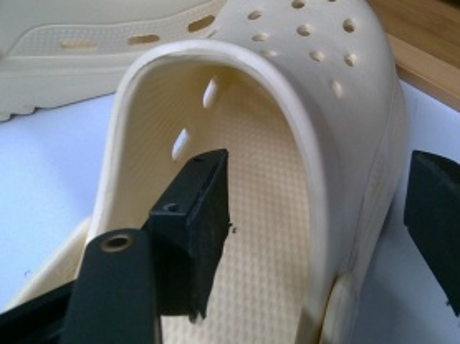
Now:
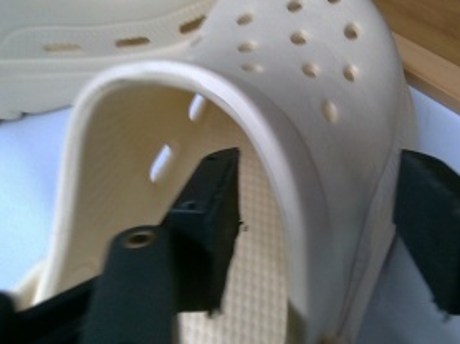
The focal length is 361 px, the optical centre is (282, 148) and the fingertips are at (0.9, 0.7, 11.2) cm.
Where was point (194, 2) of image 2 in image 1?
[202, 3]
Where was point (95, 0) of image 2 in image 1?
[111, 0]
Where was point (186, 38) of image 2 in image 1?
[193, 36]
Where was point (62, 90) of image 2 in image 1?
[75, 85]
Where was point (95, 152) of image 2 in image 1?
[134, 124]
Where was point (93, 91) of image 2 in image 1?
[141, 66]
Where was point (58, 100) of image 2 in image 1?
[71, 95]
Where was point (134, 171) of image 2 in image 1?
[160, 147]
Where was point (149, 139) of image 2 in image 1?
[172, 120]
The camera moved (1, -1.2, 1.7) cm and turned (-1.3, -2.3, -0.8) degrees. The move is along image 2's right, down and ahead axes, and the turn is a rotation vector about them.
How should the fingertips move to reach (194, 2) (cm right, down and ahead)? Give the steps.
Match in image 1: (202, 3)
Lens distortion: small
Without the rotation = (202, 3) rotated by (1.3, 2.3, 0.8) degrees = (218, -6)
Parallax in x = 218 − 194 = 24 px
Pixels from centre = 218 − 282 = -64 px
Depth = (focal length × move right − pixels from centre × move ahead) / parallax = (361 × 1 − (-64) × 1.7) / 24 = (361 − (-108.8)) / 24 = 469.8 / 24 = 19.6 cm
Right of the camera = (x − centre x) × depth / focal length = (194 − 282) × 19.6 / 361 = -4.8 cm
Down from the camera = (y − centre y) × depth / focal length = (2 − 148) × 19.6 / 361 = -7.9 cm
Offset = (right, down, depth) − fingertips = (-4.8, -7.9, 19.6) − (0.9, 0.7, 11.2) = (-5.7, -8.6, 8.4) cm
Would the fingertips close on that exact spot? no
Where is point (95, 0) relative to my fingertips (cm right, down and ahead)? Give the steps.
Match in image 1: (111, 0)
Lens distortion: small
Without the rotation = (111, 0) rotated by (1.3, 2.3, 0.8) degrees = (129, -9)
Parallax in x = 129 − 95 = 34 px
Pixels from centre = 129 − 282 = -153 px
Depth = (focal length × move right − pixels from centre × move ahead) / parallax = (361 × 1 − (-153) × 1.7) / 34 = (361 − (-260.1)) / 34 = 621.1 / 34 = 18.3 cm
Right of the camera ≈ -9.6 cm
Down from the camera ≈ -7.6 cm
Offset = (right, down, depth) − fingertips = (-9.6, -7.6, 18.3) − (0.9, 0.7, 11.2) = (-10.5, -8.3, 7.1) cm
Would the fingertips close on that exact spot? no
